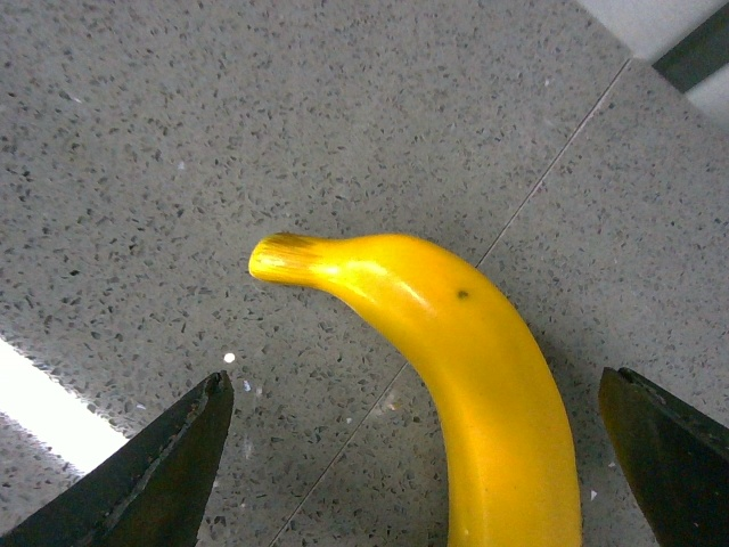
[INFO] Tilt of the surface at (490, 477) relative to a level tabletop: 31°
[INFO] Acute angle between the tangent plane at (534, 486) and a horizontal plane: 7°
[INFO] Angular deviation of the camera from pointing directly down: 17°
